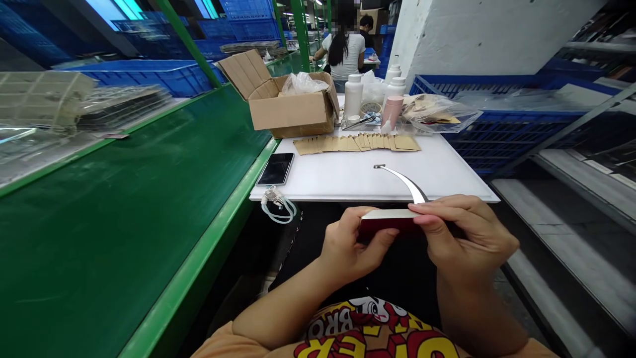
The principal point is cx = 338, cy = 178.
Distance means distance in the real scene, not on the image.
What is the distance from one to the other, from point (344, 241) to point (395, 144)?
479mm

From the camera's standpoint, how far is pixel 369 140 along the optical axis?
555 millimetres

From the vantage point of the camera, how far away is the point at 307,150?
516 millimetres

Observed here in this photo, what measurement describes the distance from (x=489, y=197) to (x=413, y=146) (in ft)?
0.90

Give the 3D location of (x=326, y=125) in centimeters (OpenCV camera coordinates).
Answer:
(-4.0, -23.9, 54.1)

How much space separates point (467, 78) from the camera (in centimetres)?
92.6

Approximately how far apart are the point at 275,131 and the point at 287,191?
334mm

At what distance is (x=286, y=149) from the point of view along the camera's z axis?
0.53 meters

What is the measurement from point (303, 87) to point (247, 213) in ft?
1.87

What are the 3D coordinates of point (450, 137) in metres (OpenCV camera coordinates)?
(0.486, -0.233, 0.692)

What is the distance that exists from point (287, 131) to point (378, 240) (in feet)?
1.76

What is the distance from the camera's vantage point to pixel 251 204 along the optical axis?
1.318ft

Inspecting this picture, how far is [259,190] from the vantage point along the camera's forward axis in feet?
1.32

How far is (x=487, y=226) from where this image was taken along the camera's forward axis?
5.19 inches

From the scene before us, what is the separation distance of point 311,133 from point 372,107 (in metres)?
0.33

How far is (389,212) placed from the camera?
160 millimetres

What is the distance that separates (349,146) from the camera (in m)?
0.53

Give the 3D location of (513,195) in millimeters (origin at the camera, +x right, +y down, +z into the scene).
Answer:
(889, 118, 808)
